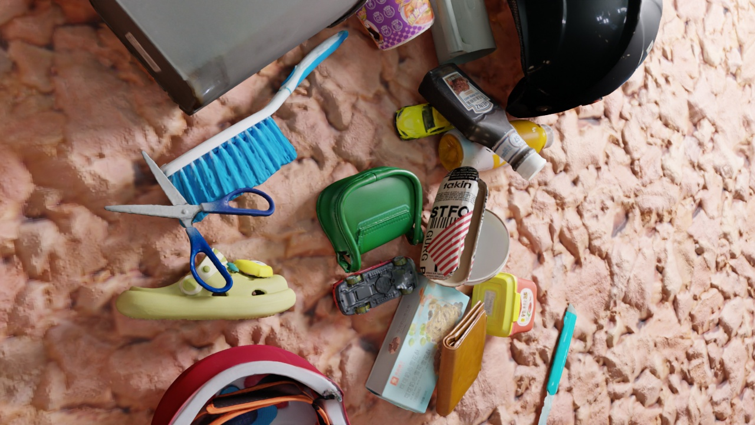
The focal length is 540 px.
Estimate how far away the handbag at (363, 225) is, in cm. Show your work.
Endpoints: (323, 231), (421, 187)
Physical size: about 13.9 cm
Apparent size = sqrt((421 - 323)^2 + (231 - 187)^2) = 107 px
Distance from the camera = focal length * physical size / apparent size = 540 * 13.9 / 107 = 70.1 cm
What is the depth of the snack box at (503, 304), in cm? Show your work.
Endpoints: (471, 301), (536, 301)
Physical size: about 9.6 cm
Apparent size = 536 - 471 = 65 px
Distance from the camera = focal length * physical size / apparent size = 540 * 9.6 / 65 = 79.8 cm
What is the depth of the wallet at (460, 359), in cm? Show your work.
Endpoints: (480, 301), (440, 415)
Physical size: about 16.5 cm
Apparent size = sqrt((480 - 440)^2 + (415 - 301)^2) = 121 px
Distance from the camera = focal length * physical size / apparent size = 540 * 16.5 / 121 = 73.6 cm
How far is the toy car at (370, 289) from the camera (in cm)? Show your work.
Endpoints: (335, 303), (415, 270)
Physical size: about 11.4 cm
Apparent size = sqrt((415 - 335)^2 + (303 - 270)^2) = 87 px
Distance from the camera = focal length * physical size / apparent size = 540 * 11.4 / 87 = 70.8 cm
